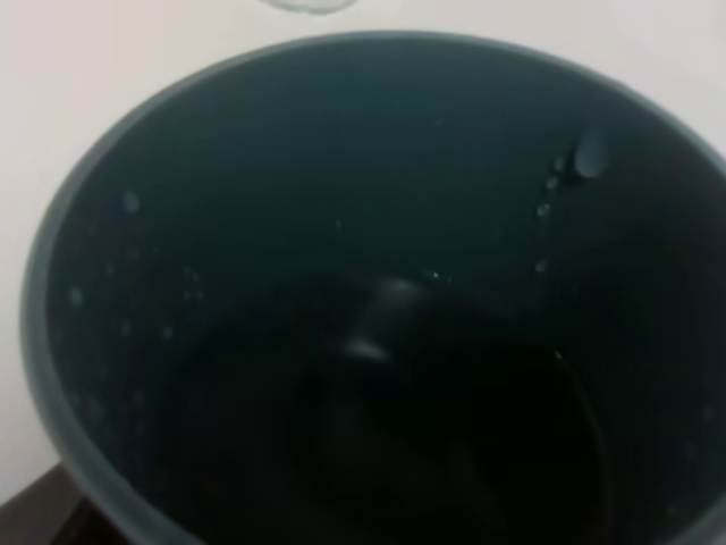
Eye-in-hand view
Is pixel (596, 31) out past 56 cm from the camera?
No.
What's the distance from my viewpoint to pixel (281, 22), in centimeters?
About 28.4 cm from the camera.
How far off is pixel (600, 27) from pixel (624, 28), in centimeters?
About 1.4 cm.
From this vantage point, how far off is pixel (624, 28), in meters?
Its depth is about 0.345 m.
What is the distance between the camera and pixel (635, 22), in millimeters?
Roughly 353 mm from the viewpoint.
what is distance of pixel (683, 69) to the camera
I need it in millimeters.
Pixel (683, 69) sits about 327 mm away.
